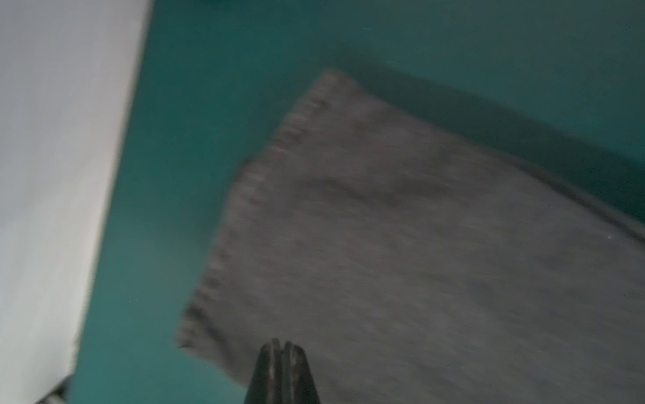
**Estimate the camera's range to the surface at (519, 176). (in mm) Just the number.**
186

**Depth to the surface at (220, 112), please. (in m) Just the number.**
0.248

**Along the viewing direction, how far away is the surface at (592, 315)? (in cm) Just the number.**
16.7

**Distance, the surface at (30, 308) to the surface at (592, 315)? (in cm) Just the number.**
49.1

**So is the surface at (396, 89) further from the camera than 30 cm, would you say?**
nope

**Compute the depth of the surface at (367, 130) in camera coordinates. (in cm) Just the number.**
20.4

